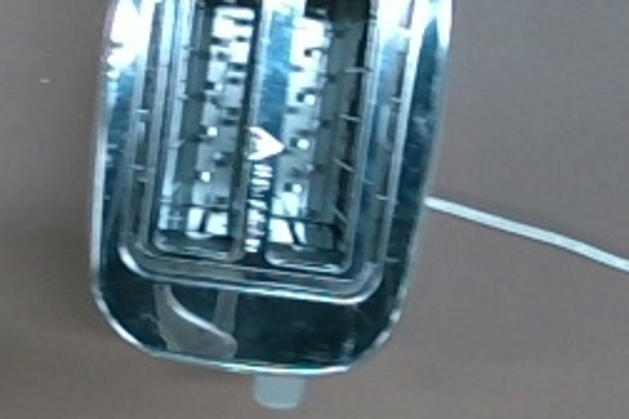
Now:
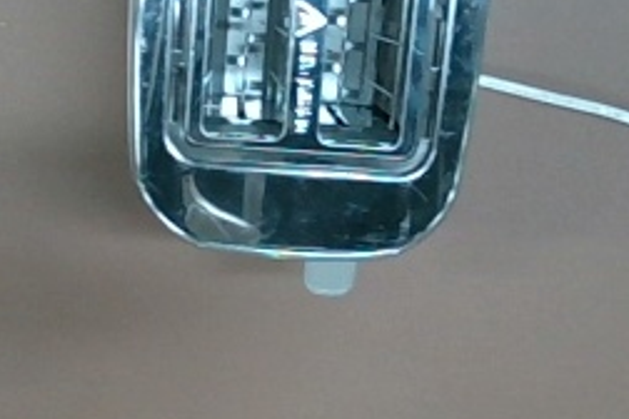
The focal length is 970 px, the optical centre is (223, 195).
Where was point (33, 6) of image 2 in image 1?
[15, 111]
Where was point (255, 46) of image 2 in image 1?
[223, 161]
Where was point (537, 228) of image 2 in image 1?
[492, 352]
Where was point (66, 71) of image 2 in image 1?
[41, 174]
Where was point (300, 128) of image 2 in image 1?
[252, 247]
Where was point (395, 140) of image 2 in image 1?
[343, 264]
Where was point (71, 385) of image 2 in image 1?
out of view
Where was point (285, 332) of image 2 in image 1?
out of view
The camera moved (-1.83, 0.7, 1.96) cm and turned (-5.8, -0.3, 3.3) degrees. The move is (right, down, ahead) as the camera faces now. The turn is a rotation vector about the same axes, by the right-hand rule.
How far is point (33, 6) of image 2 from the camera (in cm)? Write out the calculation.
In image 1: (15, 111)
Lens distortion: small
Without the rotation = (15, 111) rotated by (5.8, 0.3, -3.3) degrees = (10, 23)
Shift in x = 10 - 33 = -23 px
Pixels from centre = 10 - 223 = -213 px
Depth = (focal length · move right - pixels from centre · move ahead) / shift = (970 · (-1.83) - (-213) · 1.96) / (-23) = (-1775.1 - (-417.48)) / (-23) = -1357.62 / (-23) = 59.0 cm
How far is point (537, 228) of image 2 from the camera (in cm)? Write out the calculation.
In image 1: (492, 352)
Lens distortion: small
Without the rotation = (492, 352) rotated by (5.8, 0.3, -3.3) degrees = (500, 237)
Shift in x = 500 - 537 = -37 px
Pixels from centre = 500 - 223 = 277 px
Depth = (focal length · move right - pixels from centre · move ahead) / shift = (970 · (-1.83) - 277 · 1.96) / (-37) = (-1775.1 - 542.92) / (-37) = -2318.02 / (-37) = 62.6 cm
